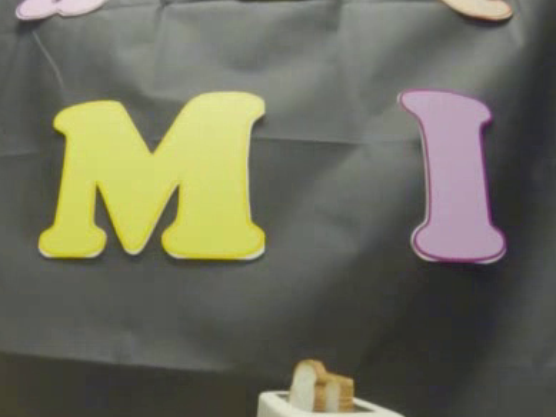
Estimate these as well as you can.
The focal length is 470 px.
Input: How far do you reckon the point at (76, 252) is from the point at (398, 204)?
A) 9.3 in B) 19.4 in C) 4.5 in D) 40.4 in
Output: B
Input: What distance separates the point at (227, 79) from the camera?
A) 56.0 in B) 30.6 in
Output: B
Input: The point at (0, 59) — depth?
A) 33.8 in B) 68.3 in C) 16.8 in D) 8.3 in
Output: A
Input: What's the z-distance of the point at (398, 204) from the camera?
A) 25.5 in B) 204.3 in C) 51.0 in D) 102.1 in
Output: A
